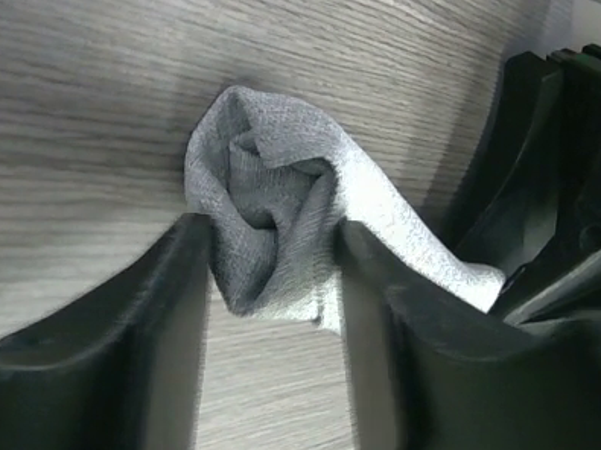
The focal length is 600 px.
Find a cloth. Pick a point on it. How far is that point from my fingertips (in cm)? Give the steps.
Where the fingertips would meet: pixel (272, 228), depth ≈ 14.9 cm
Cloth: pixel (273, 167), depth ≈ 14.8 cm
Forward = object depth − fingertip depth = 14.8 − 14.9 = -0.1 cm
Right of the fingertips ≈ 0.0 cm
Down from the fingertips ≈ -1.5 cm
Total distance = √(forward² + right² + down²) = √((-0.1)² + 0.0² + (-1.5)²) = 1.5 cm
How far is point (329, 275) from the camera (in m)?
0.143
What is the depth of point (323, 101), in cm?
18.2
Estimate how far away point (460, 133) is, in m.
0.237
